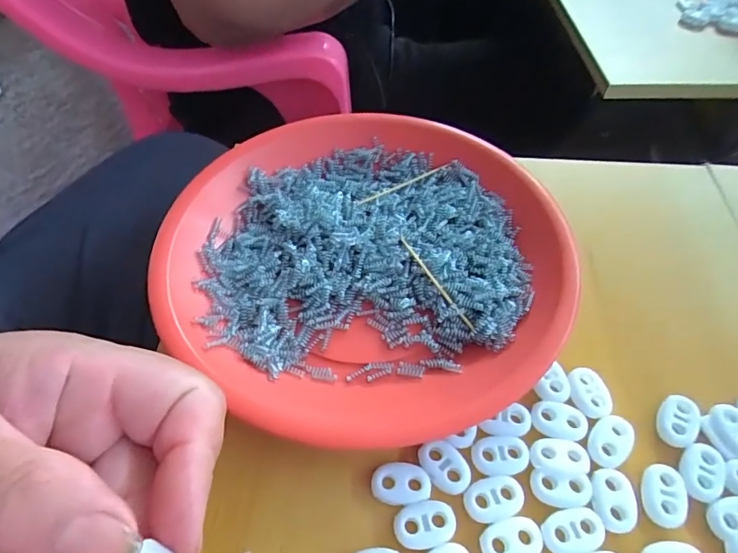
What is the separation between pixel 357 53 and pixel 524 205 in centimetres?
38.6

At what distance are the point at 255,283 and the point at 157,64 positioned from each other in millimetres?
339

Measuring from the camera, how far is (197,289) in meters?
0.230

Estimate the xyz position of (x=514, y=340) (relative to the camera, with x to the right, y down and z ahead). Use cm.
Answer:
(6.3, 2.7, 21.2)

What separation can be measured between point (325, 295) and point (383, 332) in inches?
1.30

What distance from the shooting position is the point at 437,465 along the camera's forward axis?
19.1cm

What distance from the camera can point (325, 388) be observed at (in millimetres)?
212

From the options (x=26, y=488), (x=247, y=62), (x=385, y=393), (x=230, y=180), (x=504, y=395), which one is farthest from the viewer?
(x=247, y=62)

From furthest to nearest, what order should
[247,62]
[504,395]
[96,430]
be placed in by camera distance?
[247,62] → [504,395] → [96,430]

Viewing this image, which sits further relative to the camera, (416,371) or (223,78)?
(223,78)

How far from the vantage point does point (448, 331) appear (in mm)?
224

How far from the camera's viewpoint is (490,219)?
25.5 cm

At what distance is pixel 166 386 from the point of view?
0.440 ft

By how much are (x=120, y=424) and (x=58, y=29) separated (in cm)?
47.8

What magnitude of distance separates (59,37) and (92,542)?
50.1 centimetres

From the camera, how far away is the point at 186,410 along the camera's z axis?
0.133 m

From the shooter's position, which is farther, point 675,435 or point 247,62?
point 247,62

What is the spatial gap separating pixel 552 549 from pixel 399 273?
0.424ft

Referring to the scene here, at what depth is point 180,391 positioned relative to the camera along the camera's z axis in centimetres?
13.5

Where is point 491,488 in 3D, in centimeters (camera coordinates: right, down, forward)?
(4.6, 8.0, 18.6)

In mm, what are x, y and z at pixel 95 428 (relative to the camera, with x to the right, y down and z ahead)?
(-73, 41, 132)

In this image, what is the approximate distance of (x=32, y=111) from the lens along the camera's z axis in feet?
4.247
